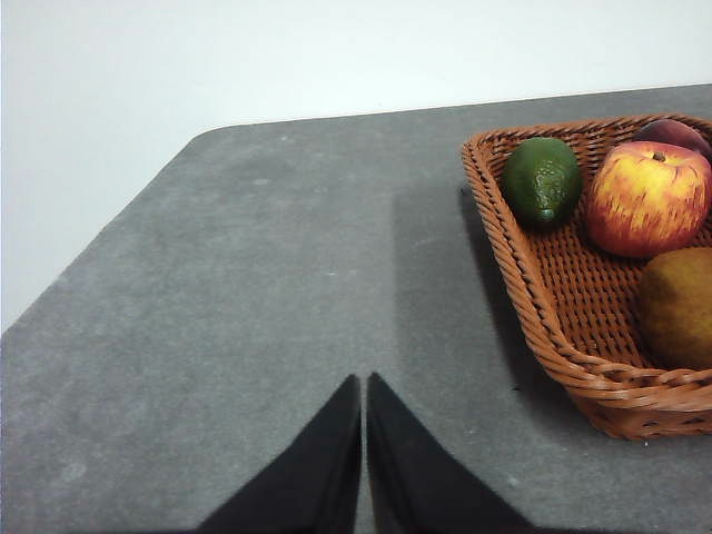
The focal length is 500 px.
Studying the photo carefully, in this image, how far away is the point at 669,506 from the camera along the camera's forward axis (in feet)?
0.682

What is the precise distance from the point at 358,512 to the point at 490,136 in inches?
12.11

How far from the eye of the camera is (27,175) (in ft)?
2.496

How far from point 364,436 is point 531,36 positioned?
1.953 feet

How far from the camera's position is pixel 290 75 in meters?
0.679

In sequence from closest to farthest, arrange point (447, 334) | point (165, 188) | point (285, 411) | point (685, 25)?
point (285, 411) < point (447, 334) < point (165, 188) < point (685, 25)

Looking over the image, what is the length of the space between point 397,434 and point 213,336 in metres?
0.257

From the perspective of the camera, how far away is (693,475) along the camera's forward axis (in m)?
0.218

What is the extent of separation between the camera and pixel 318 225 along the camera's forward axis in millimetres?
440

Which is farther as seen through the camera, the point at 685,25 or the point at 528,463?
the point at 685,25

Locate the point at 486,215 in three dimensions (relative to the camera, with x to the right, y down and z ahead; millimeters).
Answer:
(74, -32, 308)

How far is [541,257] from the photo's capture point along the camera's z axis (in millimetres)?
346

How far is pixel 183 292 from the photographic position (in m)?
0.373

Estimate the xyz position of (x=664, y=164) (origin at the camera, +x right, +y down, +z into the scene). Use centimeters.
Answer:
(17.7, -6.1, 30.0)

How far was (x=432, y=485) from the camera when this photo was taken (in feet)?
0.249

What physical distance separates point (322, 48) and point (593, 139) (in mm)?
392

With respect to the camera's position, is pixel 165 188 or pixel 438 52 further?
pixel 438 52

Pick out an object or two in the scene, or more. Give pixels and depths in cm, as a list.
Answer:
- bare desk (246, 289): 36.7 cm
- green fruit (544, 181): 34.8 cm
- red-yellow apple (648, 199): 29.7 cm
- dark purple fruit (673, 134): 35.1 cm
- brown wicker basket (534, 279): 24.1 cm
- golden fruit (679, 306): 23.8 cm
